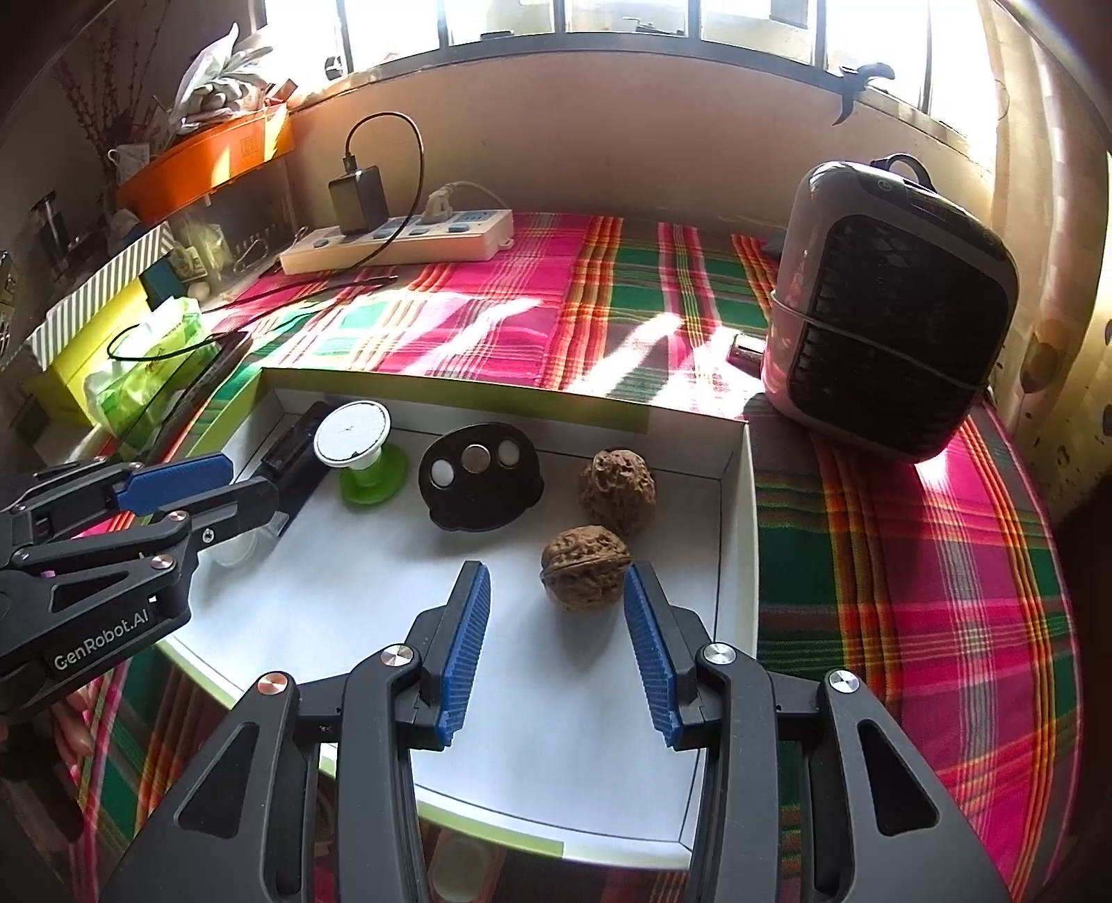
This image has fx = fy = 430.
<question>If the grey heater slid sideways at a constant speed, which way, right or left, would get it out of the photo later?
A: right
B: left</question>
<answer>B</answer>
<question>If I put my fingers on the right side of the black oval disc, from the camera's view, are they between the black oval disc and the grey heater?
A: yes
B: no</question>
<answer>A</answer>
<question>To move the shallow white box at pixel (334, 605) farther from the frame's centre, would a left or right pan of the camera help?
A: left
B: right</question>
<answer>B</answer>
